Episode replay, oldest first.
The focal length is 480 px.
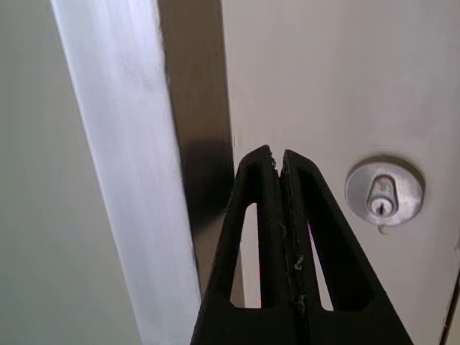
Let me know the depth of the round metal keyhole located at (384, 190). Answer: 31 cm.
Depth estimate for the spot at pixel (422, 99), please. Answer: 28 cm.
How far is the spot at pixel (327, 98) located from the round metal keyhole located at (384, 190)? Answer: 7 cm.
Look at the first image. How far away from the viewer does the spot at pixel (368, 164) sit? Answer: 31 cm.
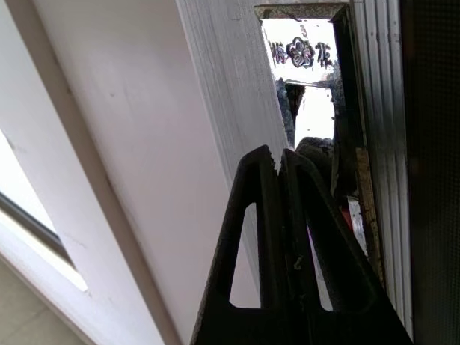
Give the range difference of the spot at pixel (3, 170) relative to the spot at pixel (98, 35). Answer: 111 cm.
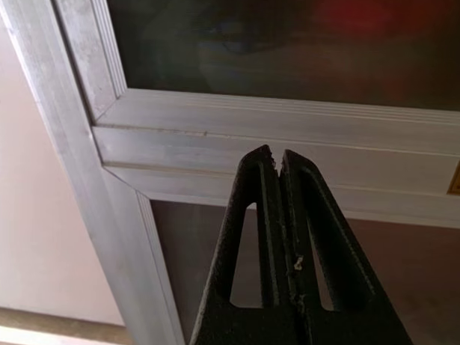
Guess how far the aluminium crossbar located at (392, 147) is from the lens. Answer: 33 cm.
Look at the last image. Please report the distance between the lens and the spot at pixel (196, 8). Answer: 30 cm.
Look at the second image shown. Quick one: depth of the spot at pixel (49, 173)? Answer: 102 cm.
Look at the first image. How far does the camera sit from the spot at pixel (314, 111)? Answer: 31 cm.
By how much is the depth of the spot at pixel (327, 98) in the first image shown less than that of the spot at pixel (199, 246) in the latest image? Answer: 15 cm.
